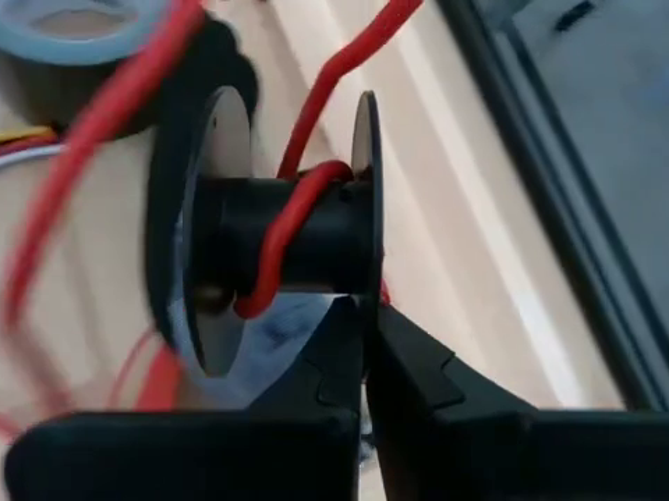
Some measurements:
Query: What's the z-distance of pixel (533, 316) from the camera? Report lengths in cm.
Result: 32.7 cm.
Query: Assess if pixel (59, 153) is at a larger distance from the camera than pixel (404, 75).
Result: No.
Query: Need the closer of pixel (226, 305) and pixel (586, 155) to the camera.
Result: Pixel (226, 305).
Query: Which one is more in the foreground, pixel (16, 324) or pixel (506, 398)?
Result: Pixel (506, 398).
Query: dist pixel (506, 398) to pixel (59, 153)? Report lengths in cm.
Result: 26.4 cm.
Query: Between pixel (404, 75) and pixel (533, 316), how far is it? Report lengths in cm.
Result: 20.1 cm.
